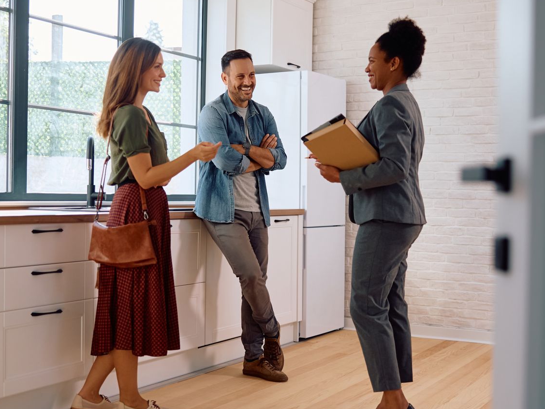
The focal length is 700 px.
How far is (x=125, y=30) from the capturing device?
4329 mm

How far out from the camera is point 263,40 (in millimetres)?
4809

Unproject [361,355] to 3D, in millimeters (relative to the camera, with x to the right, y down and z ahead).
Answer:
(543, 910, 4182)

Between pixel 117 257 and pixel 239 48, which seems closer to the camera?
pixel 117 257

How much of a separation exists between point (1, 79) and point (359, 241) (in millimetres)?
2137

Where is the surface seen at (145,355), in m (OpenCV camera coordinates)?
(-0.50, 0.60, 2.79)

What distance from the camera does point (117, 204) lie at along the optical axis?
2728mm

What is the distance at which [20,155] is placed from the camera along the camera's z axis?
12.0 feet

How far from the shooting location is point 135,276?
2.76 metres

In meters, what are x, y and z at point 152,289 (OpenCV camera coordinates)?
(-0.48, 0.34, 2.80)

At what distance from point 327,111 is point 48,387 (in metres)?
2.70

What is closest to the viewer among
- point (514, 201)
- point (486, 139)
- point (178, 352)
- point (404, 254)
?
point (514, 201)

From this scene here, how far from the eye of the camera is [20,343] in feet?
8.59

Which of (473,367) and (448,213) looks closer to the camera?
(473,367)

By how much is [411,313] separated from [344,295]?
493mm

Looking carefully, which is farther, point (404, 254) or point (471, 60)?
point (471, 60)

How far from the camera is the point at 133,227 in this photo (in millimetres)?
2666

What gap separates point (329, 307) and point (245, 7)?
2.18m

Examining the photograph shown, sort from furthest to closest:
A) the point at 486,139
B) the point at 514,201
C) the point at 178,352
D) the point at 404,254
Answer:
the point at 486,139, the point at 178,352, the point at 404,254, the point at 514,201

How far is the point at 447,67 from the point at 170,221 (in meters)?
2.43

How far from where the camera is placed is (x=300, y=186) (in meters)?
4.56

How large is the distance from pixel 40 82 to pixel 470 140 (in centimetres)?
272

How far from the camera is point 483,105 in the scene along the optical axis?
4601mm
